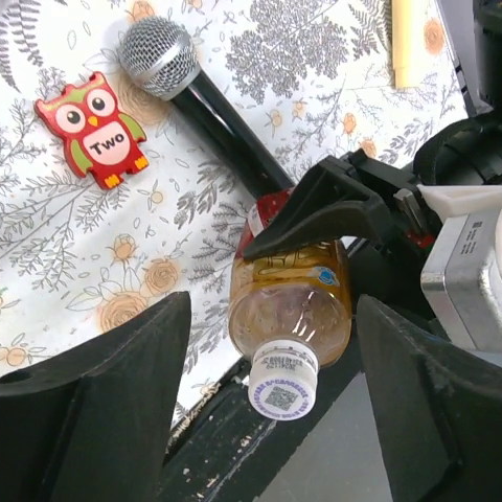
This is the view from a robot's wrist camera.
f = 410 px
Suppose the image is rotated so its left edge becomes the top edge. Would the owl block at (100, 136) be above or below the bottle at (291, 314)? above
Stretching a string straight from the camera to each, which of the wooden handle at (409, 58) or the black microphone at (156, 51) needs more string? the wooden handle
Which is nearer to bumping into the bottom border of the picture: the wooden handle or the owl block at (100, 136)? the owl block
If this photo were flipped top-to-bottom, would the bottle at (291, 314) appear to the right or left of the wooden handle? left
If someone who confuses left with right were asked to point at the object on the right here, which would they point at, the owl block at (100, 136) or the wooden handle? the owl block
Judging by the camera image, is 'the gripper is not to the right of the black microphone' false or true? false
